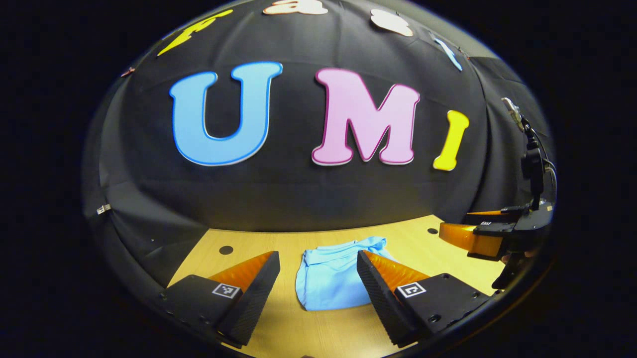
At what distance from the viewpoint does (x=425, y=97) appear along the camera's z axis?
1.249 ft

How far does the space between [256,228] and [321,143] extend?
405 millimetres

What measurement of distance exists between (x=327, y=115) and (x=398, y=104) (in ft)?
0.76

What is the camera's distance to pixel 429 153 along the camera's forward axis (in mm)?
468

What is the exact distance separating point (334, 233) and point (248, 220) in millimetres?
318

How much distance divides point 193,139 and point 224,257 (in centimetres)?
40.8

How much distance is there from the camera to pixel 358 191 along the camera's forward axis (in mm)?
487

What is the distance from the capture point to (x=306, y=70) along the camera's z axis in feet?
1.01

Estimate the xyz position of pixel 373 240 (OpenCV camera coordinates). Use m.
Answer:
(0.199, 0.235, 0.504)

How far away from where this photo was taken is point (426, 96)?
0.38 metres

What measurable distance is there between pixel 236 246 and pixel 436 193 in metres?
0.84

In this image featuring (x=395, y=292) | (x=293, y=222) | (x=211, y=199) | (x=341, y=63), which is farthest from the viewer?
(x=293, y=222)

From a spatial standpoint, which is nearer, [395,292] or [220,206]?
[395,292]

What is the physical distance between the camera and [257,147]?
36.5 centimetres

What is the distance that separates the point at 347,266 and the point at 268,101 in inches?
21.83

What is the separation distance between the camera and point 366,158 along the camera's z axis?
42.8cm

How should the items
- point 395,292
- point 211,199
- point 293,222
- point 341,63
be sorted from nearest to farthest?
point 395,292 → point 341,63 → point 211,199 → point 293,222

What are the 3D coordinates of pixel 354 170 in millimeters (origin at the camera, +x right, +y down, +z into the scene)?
(104, -40, 445)

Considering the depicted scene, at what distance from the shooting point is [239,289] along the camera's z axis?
0.218 feet

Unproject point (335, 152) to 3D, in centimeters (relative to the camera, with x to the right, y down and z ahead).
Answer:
(4.5, -8.8, 40.4)

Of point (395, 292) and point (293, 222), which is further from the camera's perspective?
point (293, 222)

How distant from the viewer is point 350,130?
1.283 ft
